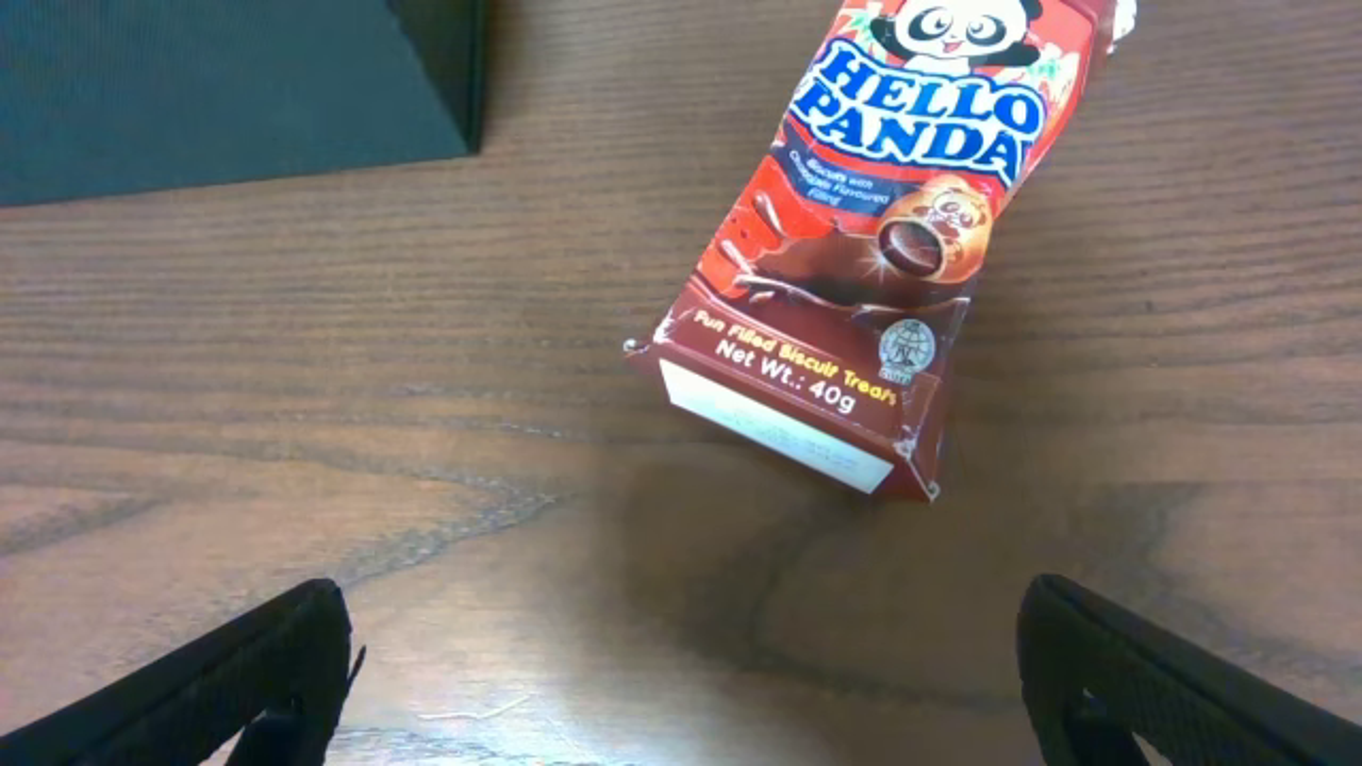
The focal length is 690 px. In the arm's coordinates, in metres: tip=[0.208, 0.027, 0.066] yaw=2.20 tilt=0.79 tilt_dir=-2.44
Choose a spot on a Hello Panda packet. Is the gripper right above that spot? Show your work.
Hello Panda packet: at (873, 235)
Where the gripper would land: (699, 635)
Error right in the image ≈ 0.040 m
Error up in the image ≈ 0.080 m
Image right, in the arm's axes = (cos(yaw), sin(yaw)) = (cos(2.20), sin(2.20)) = (-0.589, 0.808)
Image up, in the arm's axes = (-sin(yaw), cos(yaw)) = (-0.808, -0.589)
Move = error right * image right + error up * image up = 0.040 * (-0.589, 0.808) + 0.080 * (-0.808, -0.589) = (-0.088, -0.015) m
New position = tip + move = (0.208, 0.027) + (-0.088, -0.015) = (0.120, 0.012) m
Length of the move = sqrt((-0.088)^2 + (-0.015)^2) = 0.089 m
Lined up (within 0.02 m)? 0.089 >= 0.02, so no
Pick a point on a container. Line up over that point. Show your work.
Container: at (235, 86)
Where the gripper would land: (699, 635)
Error right in the image ≈ -0.120 m
Error up in the image ≈ 0.136 m
Image right, in the arm's axes = (cos(yaw), sin(yaw)) = (cos(2.20), sin(2.20)) = (-0.589, 0.808)
Image up, in the arm's axes = (-sin(yaw), cos(yaw)) = (-0.808, -0.589)
Move = error right * image right + error up * image up = -0.120 * (-0.589, 0.808) + 0.136 * (-0.808, -0.589) = (-0.039, -0.177) m
New position = tip + move = (0.208, 0.027) + (-0.039, -0.177) = (0.169, -0.150) m
Length of the move = sqrt((-0.039)^2 + (-0.177)^2) = 0.181 m
Lined up to begin with (within 0.02 m)? 0.181 >= 0.02, so no
